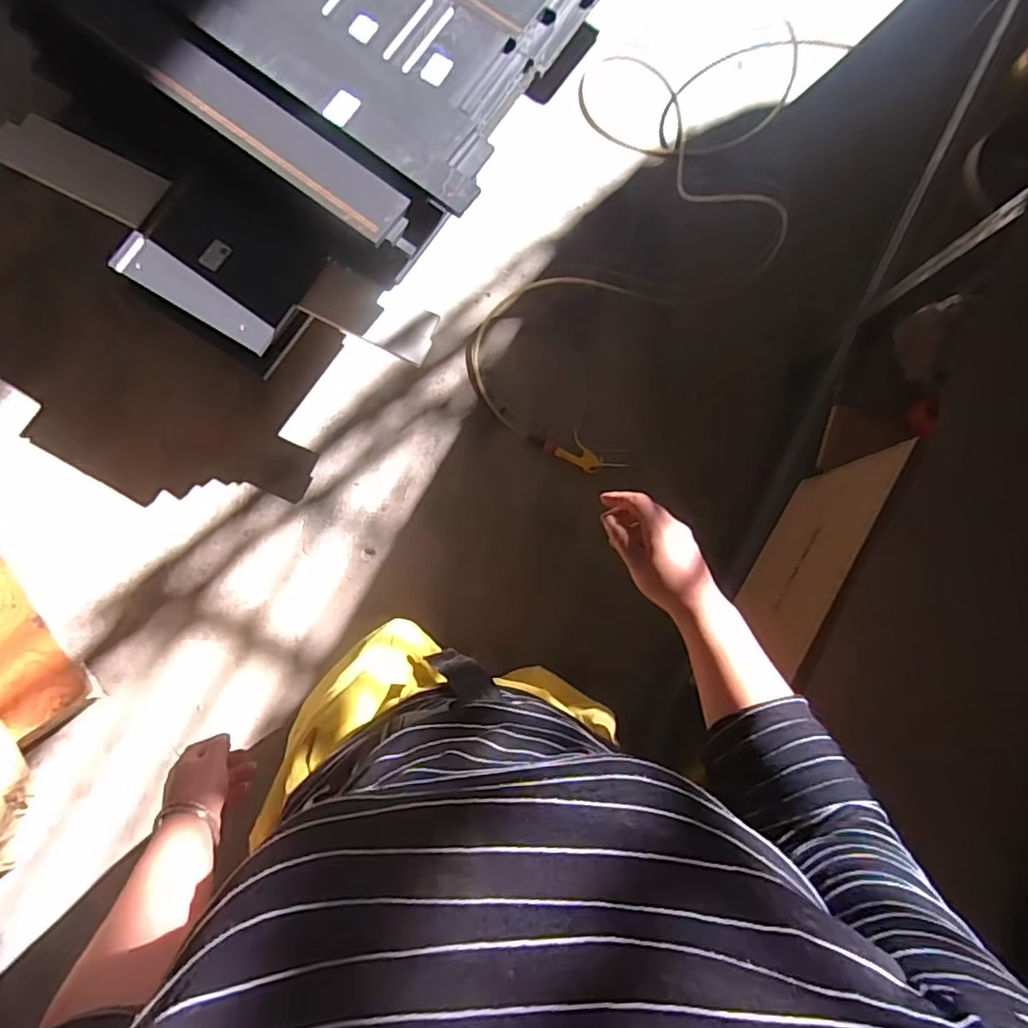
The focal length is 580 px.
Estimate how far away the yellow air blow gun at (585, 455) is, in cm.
149.9
